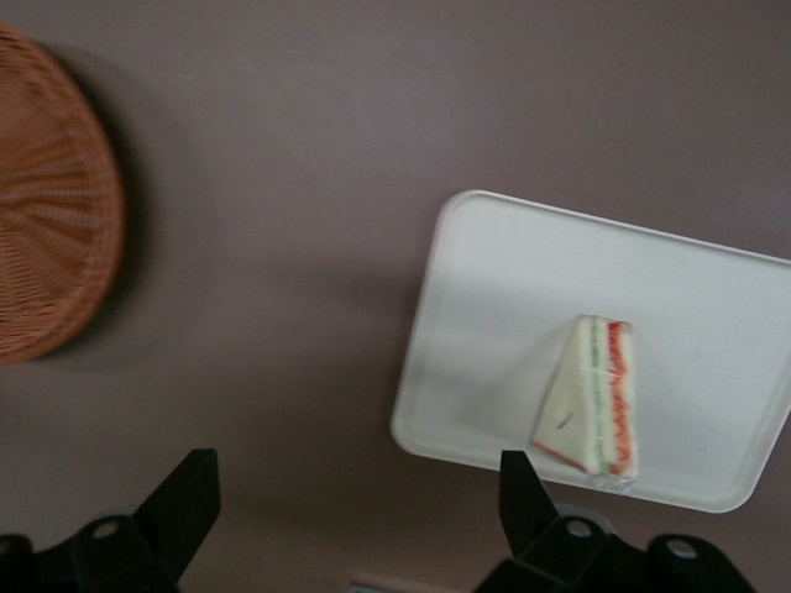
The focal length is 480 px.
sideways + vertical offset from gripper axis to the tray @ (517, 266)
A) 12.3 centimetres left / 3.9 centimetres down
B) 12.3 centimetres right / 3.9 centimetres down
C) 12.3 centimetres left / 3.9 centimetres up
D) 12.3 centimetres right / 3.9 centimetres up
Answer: D) 12.3 centimetres right / 3.9 centimetres up
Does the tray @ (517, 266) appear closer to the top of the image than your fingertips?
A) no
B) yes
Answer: B) yes
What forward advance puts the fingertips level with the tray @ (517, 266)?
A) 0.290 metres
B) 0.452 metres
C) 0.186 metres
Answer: A) 0.290 metres
